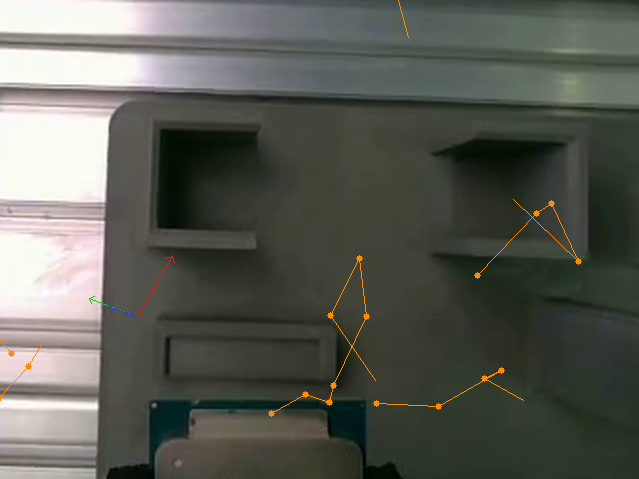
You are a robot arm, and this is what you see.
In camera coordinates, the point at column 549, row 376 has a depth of 24.8 cm.
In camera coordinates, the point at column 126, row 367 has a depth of 23.6 cm.
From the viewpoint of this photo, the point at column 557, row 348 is 24.4 cm away.
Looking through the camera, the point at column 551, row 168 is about 22.7 cm away.
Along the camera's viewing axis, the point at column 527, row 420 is 25.8 cm out.
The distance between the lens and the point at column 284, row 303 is 24.4 cm.
